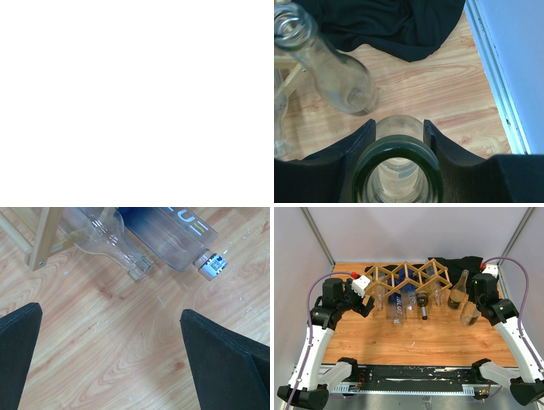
is it lined up with the blue-labelled bottle at (x=172, y=219) within 50mm or not
(A) No (B) Yes
Answer: (A)
Along the gripper's forward direction, how far do the fingertips have left to the blue-labelled bottle at (x=172, y=219)?
(A) 741mm (B) 367mm (C) 182mm
Answer: (C)
